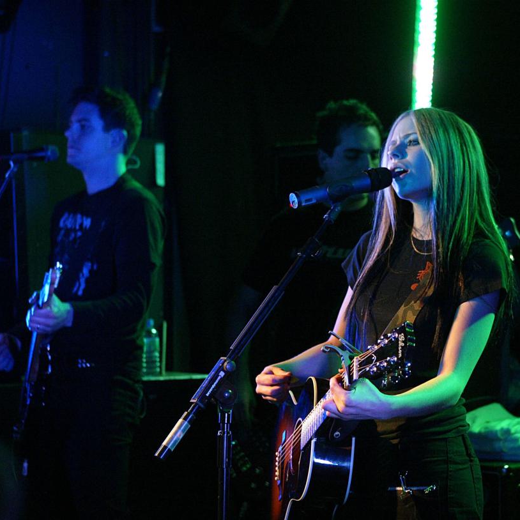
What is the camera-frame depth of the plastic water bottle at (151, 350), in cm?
490.2
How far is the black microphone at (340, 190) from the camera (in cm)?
259.8
